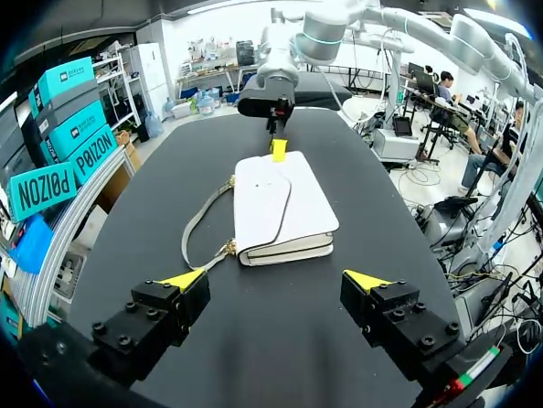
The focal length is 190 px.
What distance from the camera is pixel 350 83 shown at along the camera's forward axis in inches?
151.63

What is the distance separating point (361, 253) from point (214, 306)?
223 millimetres

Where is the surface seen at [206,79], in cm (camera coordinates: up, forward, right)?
(311.5, 390.5, -163.9)

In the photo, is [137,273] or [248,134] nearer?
[137,273]

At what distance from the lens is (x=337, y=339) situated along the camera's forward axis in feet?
0.587

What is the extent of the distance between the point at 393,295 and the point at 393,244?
9.83 inches

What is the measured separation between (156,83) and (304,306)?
485.1 centimetres

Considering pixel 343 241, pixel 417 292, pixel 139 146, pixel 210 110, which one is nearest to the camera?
pixel 417 292

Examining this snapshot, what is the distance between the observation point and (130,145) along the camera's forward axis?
0.909m

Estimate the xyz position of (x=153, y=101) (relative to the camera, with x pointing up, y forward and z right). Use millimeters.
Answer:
(2197, 3128, -2527)

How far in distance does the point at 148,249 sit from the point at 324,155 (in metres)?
0.441

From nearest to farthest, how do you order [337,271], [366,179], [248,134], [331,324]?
[331,324]
[337,271]
[366,179]
[248,134]

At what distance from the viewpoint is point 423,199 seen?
4.386 ft

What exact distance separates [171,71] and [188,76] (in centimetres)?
49.4

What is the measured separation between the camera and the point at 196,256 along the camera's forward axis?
0.282 m

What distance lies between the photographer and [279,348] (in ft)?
0.591

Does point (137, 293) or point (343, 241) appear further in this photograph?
point (343, 241)

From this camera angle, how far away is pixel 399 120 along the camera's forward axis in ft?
4.922

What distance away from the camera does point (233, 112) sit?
10.890ft

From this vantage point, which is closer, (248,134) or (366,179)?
(366,179)

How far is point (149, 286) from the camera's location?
0.070 metres

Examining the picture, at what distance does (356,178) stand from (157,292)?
1.327 feet

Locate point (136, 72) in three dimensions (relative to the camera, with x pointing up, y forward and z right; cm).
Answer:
(265.6, 249.3, -273.0)
